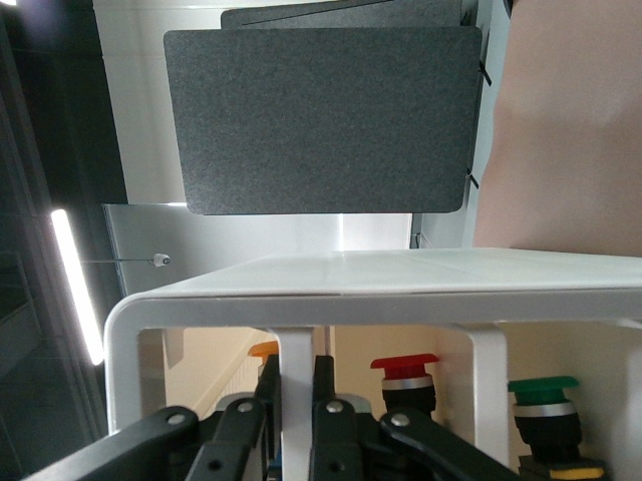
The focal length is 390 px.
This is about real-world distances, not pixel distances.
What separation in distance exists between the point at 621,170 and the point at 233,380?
315mm

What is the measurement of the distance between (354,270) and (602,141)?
0.243 m

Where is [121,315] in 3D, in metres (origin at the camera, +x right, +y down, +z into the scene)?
(-0.071, 0.025, 0.135)

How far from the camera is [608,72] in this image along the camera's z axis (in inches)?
11.81

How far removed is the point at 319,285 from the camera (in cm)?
14.8

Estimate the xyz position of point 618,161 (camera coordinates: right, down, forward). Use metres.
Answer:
(0.221, -0.062, 0.289)

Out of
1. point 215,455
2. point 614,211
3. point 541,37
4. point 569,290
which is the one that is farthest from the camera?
point 541,37

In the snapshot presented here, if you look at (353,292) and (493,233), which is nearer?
(353,292)

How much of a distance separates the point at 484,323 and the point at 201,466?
103 mm

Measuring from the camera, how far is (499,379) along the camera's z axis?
0.461 feet

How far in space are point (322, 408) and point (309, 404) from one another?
2.1cm

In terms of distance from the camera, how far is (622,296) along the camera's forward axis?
13.1cm

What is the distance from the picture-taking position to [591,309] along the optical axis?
131 mm

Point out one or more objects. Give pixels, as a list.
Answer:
- button (263,349)

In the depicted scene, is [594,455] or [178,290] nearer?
[178,290]

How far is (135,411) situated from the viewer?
0.138 metres

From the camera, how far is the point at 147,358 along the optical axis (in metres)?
0.142

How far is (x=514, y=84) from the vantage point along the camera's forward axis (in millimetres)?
455
